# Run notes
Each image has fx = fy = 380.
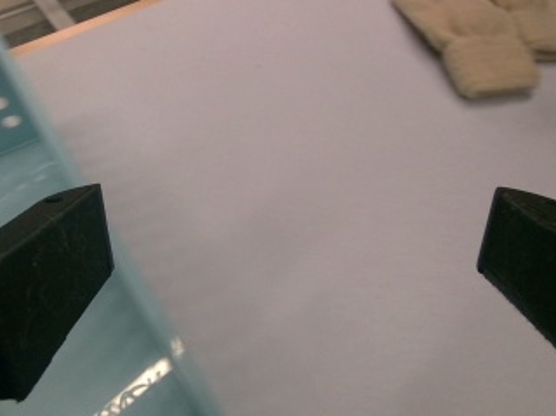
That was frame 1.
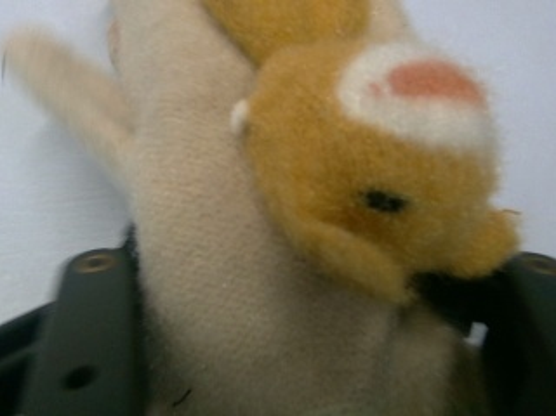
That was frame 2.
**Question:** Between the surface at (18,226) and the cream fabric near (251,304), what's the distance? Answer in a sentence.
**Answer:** The surface at (18,226) and the cream fabric near (251,304) sit about 8.1 cm from each other.

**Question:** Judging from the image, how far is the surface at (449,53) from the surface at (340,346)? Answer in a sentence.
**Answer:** A straight line from the surface at (449,53) to the surface at (340,346) would be 10.8 cm long.

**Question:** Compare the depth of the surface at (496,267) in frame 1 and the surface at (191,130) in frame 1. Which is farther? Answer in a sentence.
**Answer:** Between the surface at (496,267) in frame 1 and the surface at (191,130) in frame 1, the greater distance from the camera belongs to the surface at (191,130) in frame 1.

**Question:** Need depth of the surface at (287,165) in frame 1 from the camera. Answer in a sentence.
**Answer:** The camera is separated from the surface at (287,165) in frame 1 by 27.3 cm.

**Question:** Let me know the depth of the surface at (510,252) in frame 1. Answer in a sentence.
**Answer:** The distance between the lens and the surface at (510,252) in frame 1 is 7.7 cm.

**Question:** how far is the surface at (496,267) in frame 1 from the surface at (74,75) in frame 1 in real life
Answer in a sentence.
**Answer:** The straight-line distance between the surface at (74,75) in frame 1 and the surface at (496,267) in frame 1 is 33.0 cm.

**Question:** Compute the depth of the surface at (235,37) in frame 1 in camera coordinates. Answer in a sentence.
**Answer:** The camera is separated from the surface at (235,37) in frame 1 by 34.4 cm.

